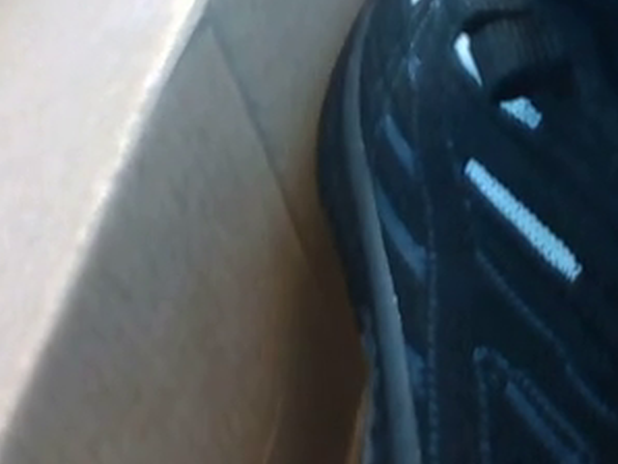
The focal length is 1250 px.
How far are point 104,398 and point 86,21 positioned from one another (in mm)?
90

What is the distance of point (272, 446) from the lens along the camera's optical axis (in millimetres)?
234

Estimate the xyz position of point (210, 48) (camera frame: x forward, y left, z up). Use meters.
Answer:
(0.206, 0.016, 0.030)

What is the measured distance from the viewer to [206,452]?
0.208 m

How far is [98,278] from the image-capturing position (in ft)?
0.577

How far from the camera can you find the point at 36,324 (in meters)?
0.166

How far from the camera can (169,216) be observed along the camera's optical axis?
0.194 meters

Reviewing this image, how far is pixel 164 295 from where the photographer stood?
0.194 m

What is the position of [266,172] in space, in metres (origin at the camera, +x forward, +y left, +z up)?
(0.228, 0.008, 0.011)

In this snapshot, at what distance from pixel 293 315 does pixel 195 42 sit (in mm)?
63

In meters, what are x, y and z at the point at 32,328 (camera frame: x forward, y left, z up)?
(0.166, 0.036, -0.013)

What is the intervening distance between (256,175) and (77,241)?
0.182ft

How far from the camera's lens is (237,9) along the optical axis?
21.4 centimetres

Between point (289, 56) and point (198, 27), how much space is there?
0.036 meters

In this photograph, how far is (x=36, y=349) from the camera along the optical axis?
0.165m

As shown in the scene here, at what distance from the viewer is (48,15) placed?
10.57 inches
